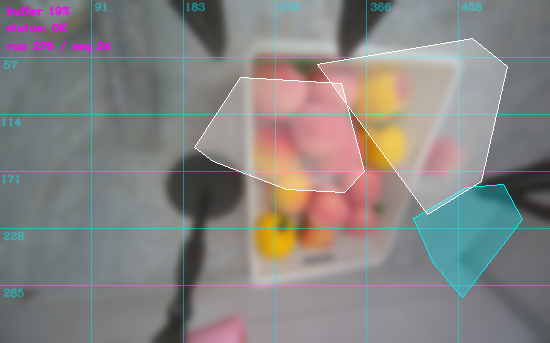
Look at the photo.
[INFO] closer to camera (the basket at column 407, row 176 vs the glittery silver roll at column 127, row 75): The glittery silver roll
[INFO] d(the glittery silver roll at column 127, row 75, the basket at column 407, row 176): 391 mm
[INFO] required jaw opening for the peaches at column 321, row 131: 62 mm
